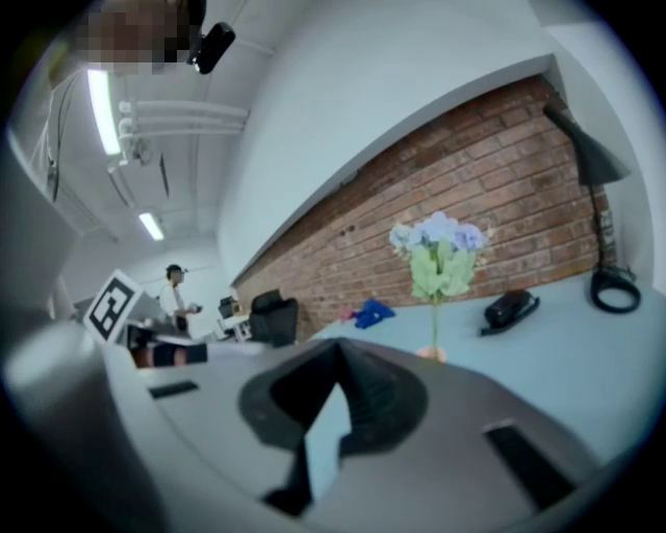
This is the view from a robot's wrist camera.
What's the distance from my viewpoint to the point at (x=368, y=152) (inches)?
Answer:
21.1
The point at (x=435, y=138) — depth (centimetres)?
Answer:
43.6
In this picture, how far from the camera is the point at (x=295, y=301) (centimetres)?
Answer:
125.1
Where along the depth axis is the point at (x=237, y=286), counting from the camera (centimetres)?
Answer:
349.2
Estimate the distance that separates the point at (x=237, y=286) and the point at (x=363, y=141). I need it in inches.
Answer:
161.9
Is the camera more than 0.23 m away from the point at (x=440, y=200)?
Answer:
yes
